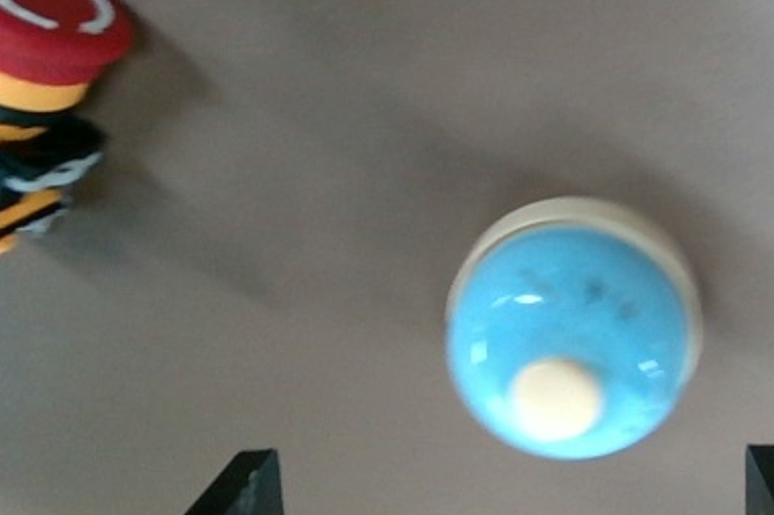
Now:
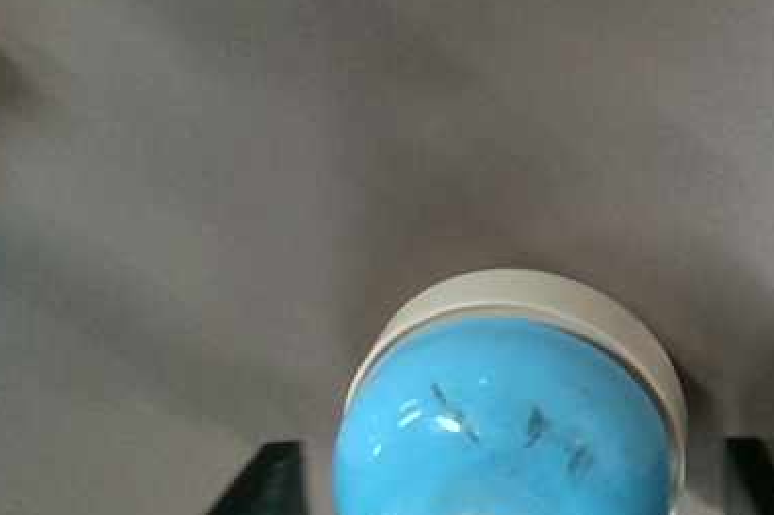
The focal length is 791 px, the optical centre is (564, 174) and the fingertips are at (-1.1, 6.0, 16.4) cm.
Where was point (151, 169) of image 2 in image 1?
[301, 141]
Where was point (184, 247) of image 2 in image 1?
[324, 198]
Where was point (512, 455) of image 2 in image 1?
[580, 311]
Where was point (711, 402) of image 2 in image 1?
[712, 285]
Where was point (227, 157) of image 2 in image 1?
[355, 130]
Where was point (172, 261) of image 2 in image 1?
[316, 209]
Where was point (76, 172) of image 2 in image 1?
[245, 145]
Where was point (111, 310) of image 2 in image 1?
[270, 249]
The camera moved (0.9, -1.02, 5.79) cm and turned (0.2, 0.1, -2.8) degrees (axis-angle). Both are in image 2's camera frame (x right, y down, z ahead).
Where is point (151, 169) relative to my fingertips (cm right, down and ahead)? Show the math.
In image 1: (301, 141)
Lens distortion: small
Without the rotation = (301, 141) rotated by (-0.2, -0.1, 2.8) degrees = (301, 131)
Disparity in x = 301 - 151 = 150 px
Pixels from centre = 301 - 564 = -263 px
Depth = (focal length * move right - pixels from centre * move ahead) / disparity = (791 * 0.9 - (-263) * 5.79) / 150 = (711.9 - (-1522.77)) / 150 = 2234.67 / 150 = 14.9 cm
Right of the camera = (x - centre x) * depth / focal length = (151 - 564) * 14.9 / 791 = -7.8 cm
Down from the camera = (y - centre y) * depth / focal length = (169 - 174) * 14.9 / 791 = -0.1 cm
From the fingertips = (right, down, depth) - fingertips = (-7.8, -0.1, 14.9) - (-1.1, 6.0, 16.4) = (-6.7, -6.1, -1.5) cm
Would the fingertips close on that exact spot? no
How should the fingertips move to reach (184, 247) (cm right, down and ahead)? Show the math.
In image 1: (324, 198)
Lens distortion: small
Without the rotation = (324, 198) rotated by (-0.2, -0.1, 2.8) degrees = (322, 189)
Disparity in x = 322 - 184 = 138 px
Pixels from centre = 322 - 564 = -242 px
Depth = (focal length * move right - pixels from centre * move ahead) / disparity = (791 * 0.9 - (-242) * 5.79) / 138 = (711.9 - (-1401.18)) / 138 = 2113.08 / 138 = 15.3 cm
Right of the camera = (x - centre x) * depth / focal length = (184 - 564) * 15.3 / 791 = -7.4 cm
Down from the camera = (y - centre y) * depth / focal length = (247 - 174) * 15.3 / 791 = 1.4 cm
From the fingertips = (right, down, depth) - fingertips = (-7.4, 1.4, 15.3) - (-1.1, 6.0, 16.4) = (-6.3, -4.6, -1.1) cm
Would the fingertips close on that exact spot? no
